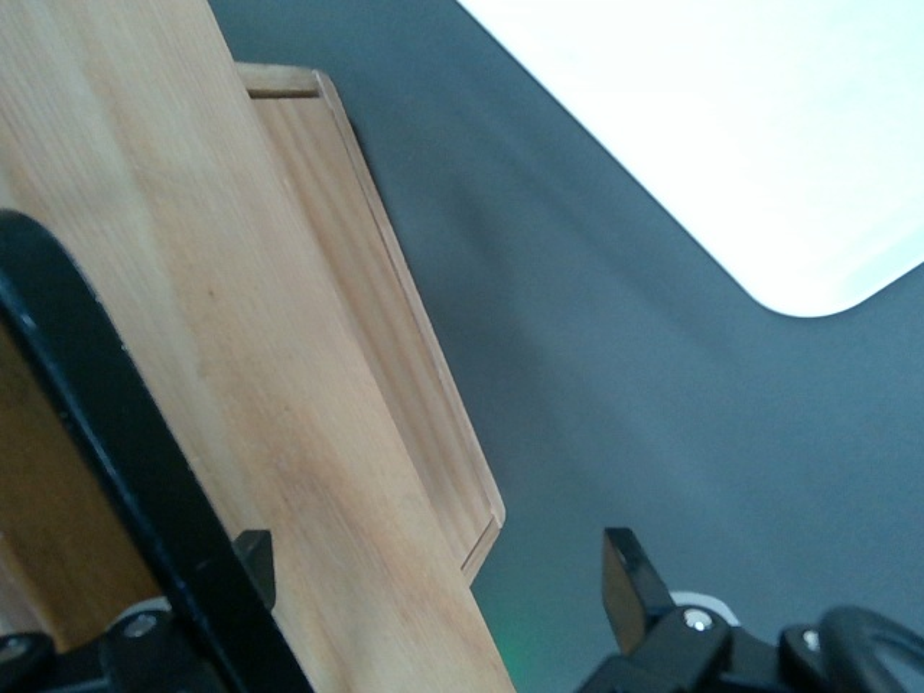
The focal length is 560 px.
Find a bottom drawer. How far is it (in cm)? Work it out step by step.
Location: (368, 303)
Opposite edges: (279, 64), (493, 543)
Span in pixels = √((493 - 279)² + (543 - 64)²) = 525 px
True span ≈ 34.1 cm
Distance = focal length × true span / span in pixels = 560 × 34.1 / 525 = 36.4 cm
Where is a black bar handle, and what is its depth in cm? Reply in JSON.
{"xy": [130, 478], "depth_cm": 8.9}
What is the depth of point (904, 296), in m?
0.27
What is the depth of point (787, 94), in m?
0.25
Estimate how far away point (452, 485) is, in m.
0.37
